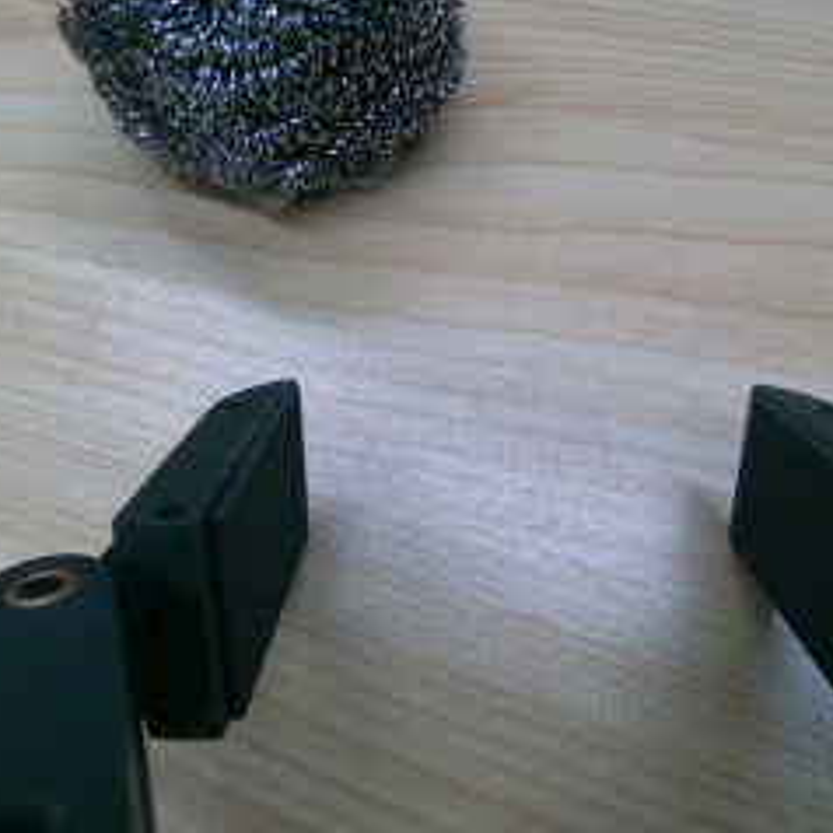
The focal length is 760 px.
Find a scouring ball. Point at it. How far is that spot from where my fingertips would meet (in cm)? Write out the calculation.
Where the fingertips would meet: at (520, 457), depth: about 11.2 cm
Scouring ball: at (274, 89), depth: about 11.2 cm
Forward = object depth - fingertip depth = 11.2 - 11.2 = 0.0 cm
Right of the fingertips: about -3.6 cm
Down from the fingertips: about -5.4 cm
Total distance = sqrt(forward^2 + right^2 + down^2) = sqrt(0.0^2 + (-3.6)^2 + (-5.4)^2) = 6.5 cm
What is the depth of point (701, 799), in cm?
9.4
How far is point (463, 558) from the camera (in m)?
0.108
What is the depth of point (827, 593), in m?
0.076
